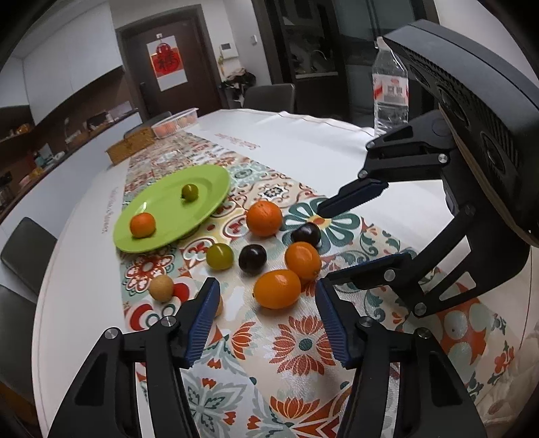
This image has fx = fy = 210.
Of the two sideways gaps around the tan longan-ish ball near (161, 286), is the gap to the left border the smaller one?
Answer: yes
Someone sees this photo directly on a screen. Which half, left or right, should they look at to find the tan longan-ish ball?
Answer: left
